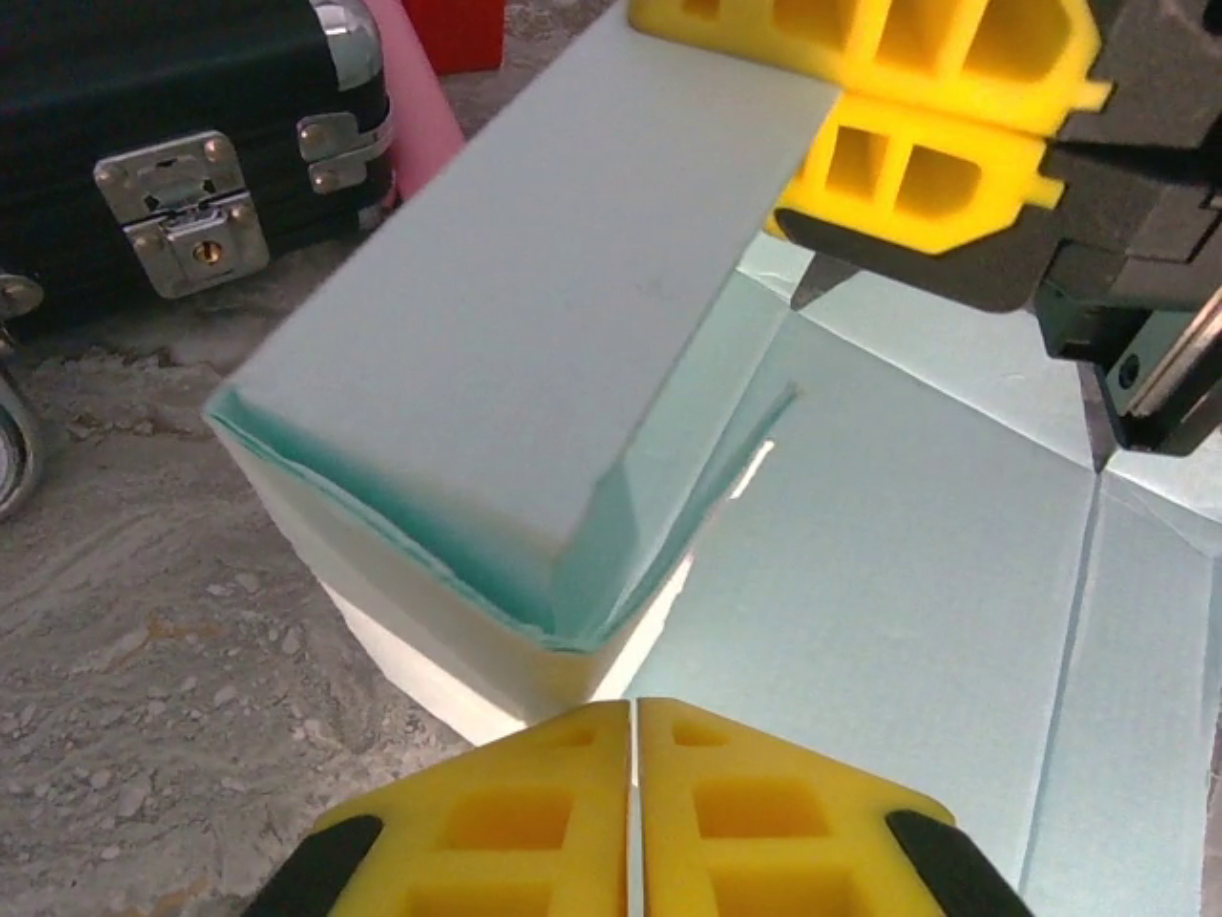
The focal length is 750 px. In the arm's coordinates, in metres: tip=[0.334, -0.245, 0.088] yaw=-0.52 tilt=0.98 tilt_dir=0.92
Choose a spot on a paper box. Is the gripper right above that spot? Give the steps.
Paper box: at (499, 434)
Spot straight below the gripper: (568, 800)
Gap right in the picture ≈ -0.019 m
Gap up in the picture ≈ 0.021 m
Picture right, in the arm's axes = (cos(yaw), sin(yaw)) = (cos(-0.52), sin(-0.52)) = (0.868, -0.497)
Picture up, in the arm's axes = (-sin(yaw), cos(yaw)) = (0.497, 0.868)
Move = gap right · picture right + gap up · picture up = -0.019 · (0.868, -0.497) + 0.021 · (0.497, 0.868) = (-0.006, 0.028) m
New position = tip + move = (0.334, -0.245) + (-0.006, 0.028) = (0.328, -0.217) m
Length of the move = √((-0.006)² + 0.028²) = 0.029 m
Lined up (within 0.02 m)? 0.029 ≥ 0.02, so no
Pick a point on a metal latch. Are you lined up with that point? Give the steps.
Metal latch: at (180, 201)
Spot straight below the gripper: (568, 800)
Gap right in the picture ≈ -0.092 m
Gap up in the picture ≈ 0.111 m
Picture right, in the arm's axes = (cos(yaw), sin(yaw)) = (cos(-0.52), sin(-0.52)) = (0.868, -0.497)
Picture up, in the arm's axes = (-sin(yaw), cos(yaw)) = (0.497, 0.868)
Move = gap right · picture right + gap up · picture up = -0.092 · (0.868, -0.497) + 0.111 · (0.497, 0.868) = (-0.025, 0.142) m
New position = tip + move = (0.334, -0.245) + (-0.025, 0.142) = (0.309, -0.103) m
Length of the move = √((-0.025)² + 0.142²) = 0.144 m
Lined up (within 0.02 m)? 0.144 ≥ 0.02, so no
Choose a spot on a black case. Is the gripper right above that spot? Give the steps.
Black case: at (188, 142)
Spot straight below the gripper: (568, 800)
Gap right in the picture ≈ -0.087 m
Gap up in the picture ≈ 0.114 m
Picture right, in the arm's axes = (cos(yaw), sin(yaw)) = (cos(-0.52), sin(-0.52)) = (0.868, -0.497)
Picture up, in the arm's axes = (-sin(yaw), cos(yaw)) = (0.497, 0.868)
Move = gap right · picture right + gap up · picture up = -0.087 · (0.868, -0.497) + 0.114 · (0.497, 0.868) = (-0.019, 0.142) m
New position = tip + move = (0.334, -0.245) + (-0.019, 0.142) = (0.315, -0.103) m
Length of the move = √((-0.019)² + 0.142²) = 0.143 m
Lined up (within 0.02 m)? 0.143 ≥ 0.02, so no
